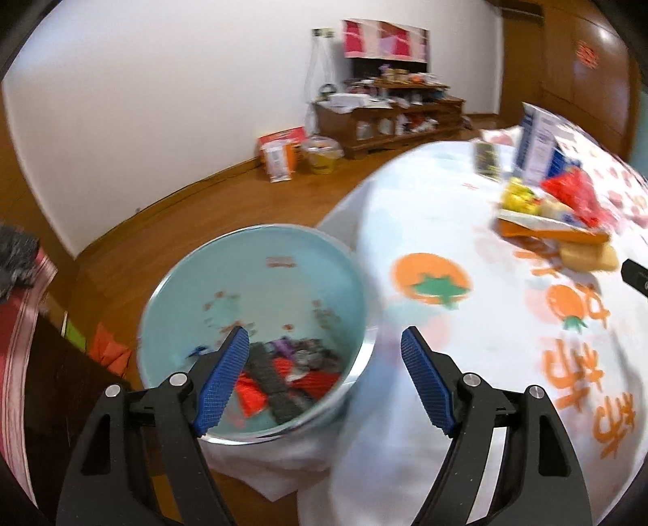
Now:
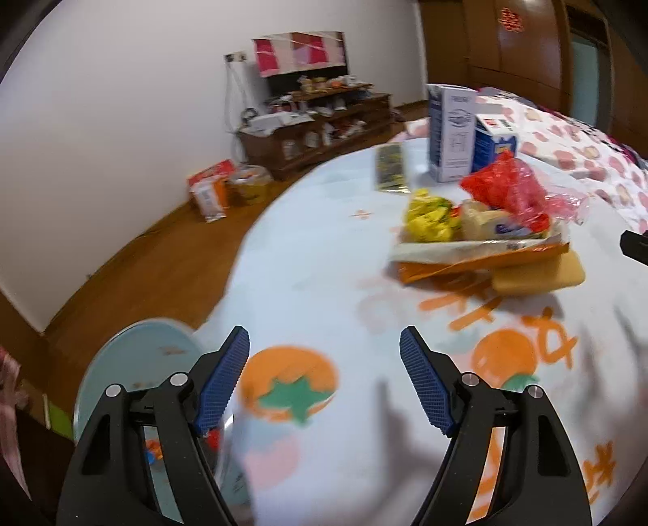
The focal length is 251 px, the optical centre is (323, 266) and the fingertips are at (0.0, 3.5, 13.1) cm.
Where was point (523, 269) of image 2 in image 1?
[580, 247]
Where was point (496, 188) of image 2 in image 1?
[567, 189]
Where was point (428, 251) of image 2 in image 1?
[521, 218]
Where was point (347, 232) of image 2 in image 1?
[460, 194]
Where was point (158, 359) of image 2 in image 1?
[260, 270]
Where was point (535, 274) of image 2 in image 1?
[587, 252]
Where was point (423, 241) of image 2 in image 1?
[517, 211]
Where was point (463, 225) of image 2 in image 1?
[543, 209]
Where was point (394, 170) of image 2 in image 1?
[489, 162]
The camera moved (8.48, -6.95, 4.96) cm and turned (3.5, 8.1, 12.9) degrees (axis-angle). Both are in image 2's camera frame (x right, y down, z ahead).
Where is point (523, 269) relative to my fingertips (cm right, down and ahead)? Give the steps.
In image 1: (580, 247)
Lens distortion: too large to triangulate
Depth by eye ≈ 14.5 cm
Right of the camera ≈ 15.1 cm
Down from the camera ≈ 0.2 cm
Offset = (right, down, depth) − fingertips = (15.1, 0.2, 14.5) − (0.0, 3.5, 13.1) = (15.1, -3.3, 1.4) cm
Between the fingers? no
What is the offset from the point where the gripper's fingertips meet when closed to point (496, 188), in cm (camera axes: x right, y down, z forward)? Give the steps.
In image 1: (567, 189)
Lens distortion: too large to triangulate
Depth by eye ≈ 16.8 cm
Right of the camera ≈ 14.6 cm
Down from the camera ≈ -6.7 cm
Offset = (right, down, depth) − fingertips = (14.6, -6.7, 16.8) − (0.0, 3.5, 13.1) = (14.6, -10.2, 3.7) cm
Between the fingers? no
